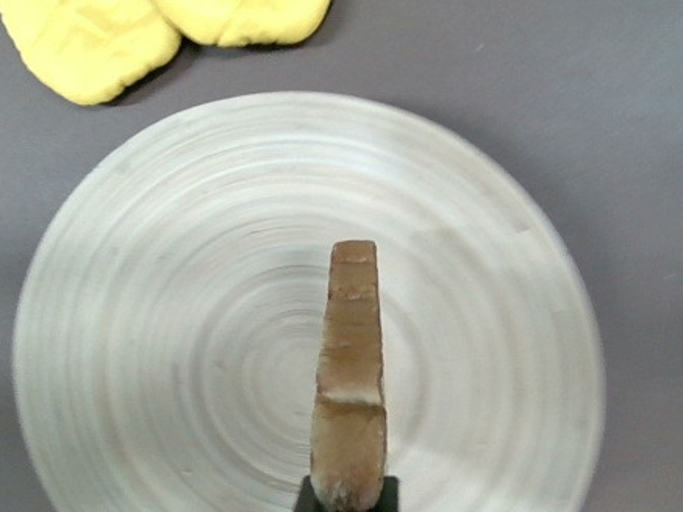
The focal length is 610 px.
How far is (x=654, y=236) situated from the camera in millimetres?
306

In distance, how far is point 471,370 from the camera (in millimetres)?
309

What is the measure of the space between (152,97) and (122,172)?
5.4cm

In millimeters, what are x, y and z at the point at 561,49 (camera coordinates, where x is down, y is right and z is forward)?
(-104, 111, 301)

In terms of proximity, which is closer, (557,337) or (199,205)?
(557,337)

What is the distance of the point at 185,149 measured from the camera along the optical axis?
302 mm

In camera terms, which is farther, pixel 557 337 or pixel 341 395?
pixel 557 337

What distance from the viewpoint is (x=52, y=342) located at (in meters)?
0.33

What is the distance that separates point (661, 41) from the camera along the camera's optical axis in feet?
0.96

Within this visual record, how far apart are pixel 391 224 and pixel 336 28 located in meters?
0.11

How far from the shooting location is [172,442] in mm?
338

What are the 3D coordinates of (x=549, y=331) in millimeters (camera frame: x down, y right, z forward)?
(37, 102, 289)

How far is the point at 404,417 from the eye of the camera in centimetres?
32.6

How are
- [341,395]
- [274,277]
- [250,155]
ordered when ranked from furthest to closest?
[274,277] → [250,155] → [341,395]

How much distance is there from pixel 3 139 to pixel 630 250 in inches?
13.64

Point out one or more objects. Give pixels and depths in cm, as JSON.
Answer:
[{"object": "toast", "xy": [352, 383], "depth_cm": 13.4}]

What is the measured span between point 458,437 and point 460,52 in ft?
0.66

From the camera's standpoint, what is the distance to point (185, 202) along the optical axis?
0.31m
